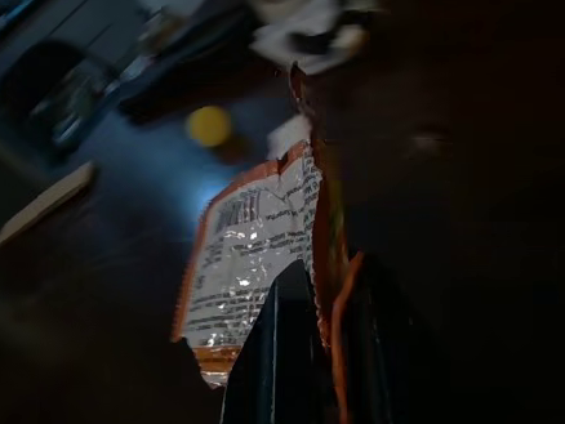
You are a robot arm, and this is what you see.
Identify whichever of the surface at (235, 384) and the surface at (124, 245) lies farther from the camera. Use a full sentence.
Of the two, the surface at (235, 384) and the surface at (124, 245), the farther is the surface at (124, 245).

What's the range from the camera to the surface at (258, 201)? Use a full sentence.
The distance between the lens and the surface at (258, 201) is 156 millimetres.

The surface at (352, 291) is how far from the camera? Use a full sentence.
The distance from the camera to the surface at (352, 291) is 91 millimetres.

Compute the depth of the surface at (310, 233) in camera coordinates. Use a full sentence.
The camera sees the surface at (310, 233) at a depth of 118 millimetres.

